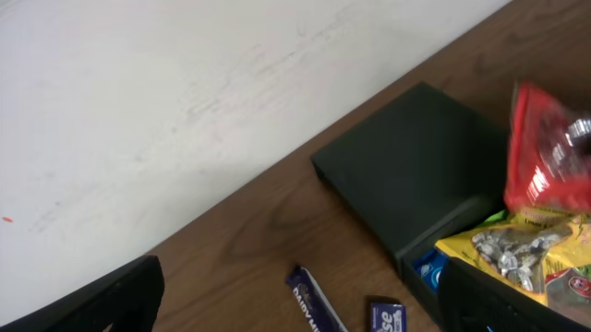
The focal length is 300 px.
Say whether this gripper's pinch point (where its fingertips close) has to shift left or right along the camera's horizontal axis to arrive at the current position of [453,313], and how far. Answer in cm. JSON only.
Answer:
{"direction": "right", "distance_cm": 4.6}

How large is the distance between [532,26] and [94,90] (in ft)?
2.364

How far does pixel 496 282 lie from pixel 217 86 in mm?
424

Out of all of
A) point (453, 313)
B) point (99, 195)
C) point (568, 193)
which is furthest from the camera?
point (99, 195)

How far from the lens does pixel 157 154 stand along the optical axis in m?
0.448

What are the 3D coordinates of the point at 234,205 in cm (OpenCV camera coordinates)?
(-10.9, 6.6, 51.3)

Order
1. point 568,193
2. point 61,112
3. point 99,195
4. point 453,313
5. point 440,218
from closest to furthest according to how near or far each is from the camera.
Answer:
point 453,313 < point 568,193 < point 440,218 < point 61,112 < point 99,195

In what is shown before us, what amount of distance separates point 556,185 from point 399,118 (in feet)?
0.721

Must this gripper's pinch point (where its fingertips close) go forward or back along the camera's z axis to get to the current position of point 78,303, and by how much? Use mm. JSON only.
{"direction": "back", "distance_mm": 32}

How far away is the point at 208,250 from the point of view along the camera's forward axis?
1.563 ft

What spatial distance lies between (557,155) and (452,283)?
0.656 ft

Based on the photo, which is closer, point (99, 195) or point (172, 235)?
point (99, 195)

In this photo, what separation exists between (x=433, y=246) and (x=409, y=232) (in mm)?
43

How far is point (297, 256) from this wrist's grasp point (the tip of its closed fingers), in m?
0.344

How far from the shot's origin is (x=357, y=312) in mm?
362

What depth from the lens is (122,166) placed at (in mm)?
430

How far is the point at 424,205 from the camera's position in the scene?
0.331 m

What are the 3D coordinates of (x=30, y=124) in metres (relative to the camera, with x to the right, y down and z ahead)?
(-0.312, -0.050, 0.346)

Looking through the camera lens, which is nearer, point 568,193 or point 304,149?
point 568,193

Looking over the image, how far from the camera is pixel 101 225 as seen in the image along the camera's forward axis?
467mm

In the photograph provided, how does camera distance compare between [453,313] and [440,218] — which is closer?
[453,313]

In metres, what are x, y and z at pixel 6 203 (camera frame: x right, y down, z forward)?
(-0.375, 0.047, 0.382)

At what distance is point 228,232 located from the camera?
48.4 centimetres

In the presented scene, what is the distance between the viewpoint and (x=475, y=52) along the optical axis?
55.1 centimetres

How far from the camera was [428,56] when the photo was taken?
2.038ft

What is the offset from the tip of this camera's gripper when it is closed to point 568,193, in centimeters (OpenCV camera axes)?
(19.5, -1.5, 11.8)

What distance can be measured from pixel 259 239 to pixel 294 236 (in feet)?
0.186
